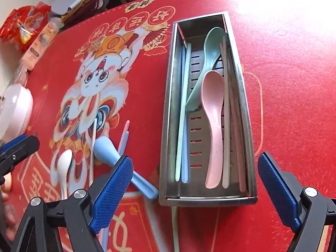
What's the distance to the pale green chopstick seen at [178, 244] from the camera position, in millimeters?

168

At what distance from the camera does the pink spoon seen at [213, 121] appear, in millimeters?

211

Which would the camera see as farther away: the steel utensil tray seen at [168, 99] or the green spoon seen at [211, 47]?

green spoon

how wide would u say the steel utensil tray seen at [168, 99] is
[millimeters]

97

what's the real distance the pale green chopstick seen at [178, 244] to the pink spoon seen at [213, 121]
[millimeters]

160

